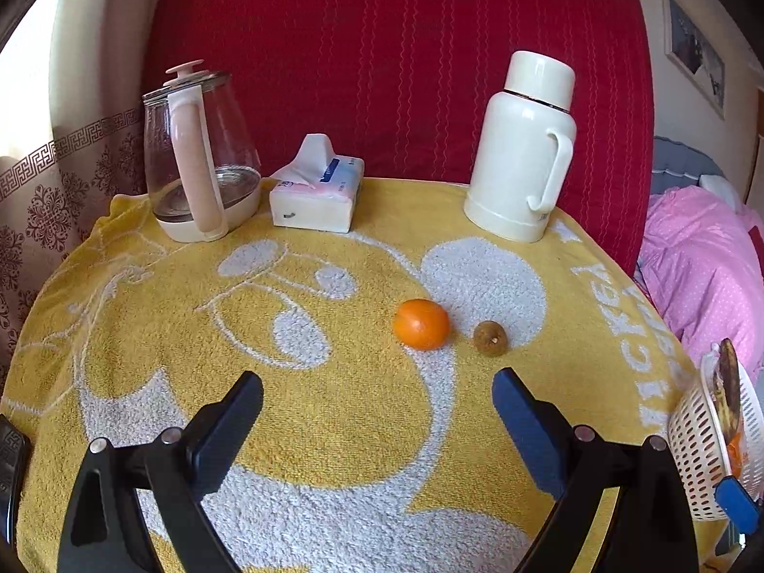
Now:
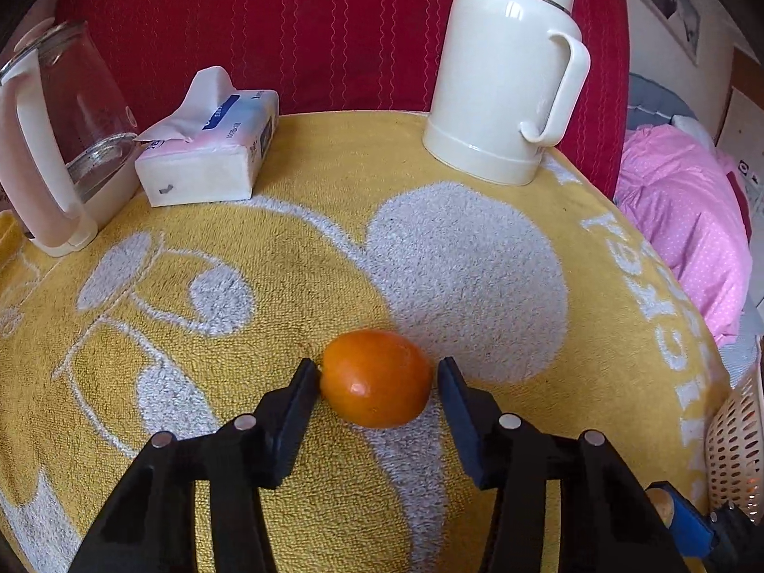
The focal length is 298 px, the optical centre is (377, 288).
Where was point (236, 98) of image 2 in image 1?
[337, 161]
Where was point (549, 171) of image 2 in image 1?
[556, 232]
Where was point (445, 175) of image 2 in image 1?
[475, 232]
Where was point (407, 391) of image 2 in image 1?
[437, 326]
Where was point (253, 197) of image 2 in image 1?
[349, 232]
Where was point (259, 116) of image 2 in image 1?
[355, 178]
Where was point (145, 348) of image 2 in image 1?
[284, 300]
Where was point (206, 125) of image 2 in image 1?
[322, 179]
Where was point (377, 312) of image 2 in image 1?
hidden
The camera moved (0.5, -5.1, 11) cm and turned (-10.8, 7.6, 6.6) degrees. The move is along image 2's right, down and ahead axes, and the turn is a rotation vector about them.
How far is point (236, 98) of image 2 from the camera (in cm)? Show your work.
In image 1: (337, 161)
Lens distortion: too large to triangulate
Depth ~ 20.0 cm
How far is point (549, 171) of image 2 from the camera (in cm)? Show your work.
In image 1: (556, 232)
Lens distortion: too large to triangulate
Depth ~ 28.0 cm
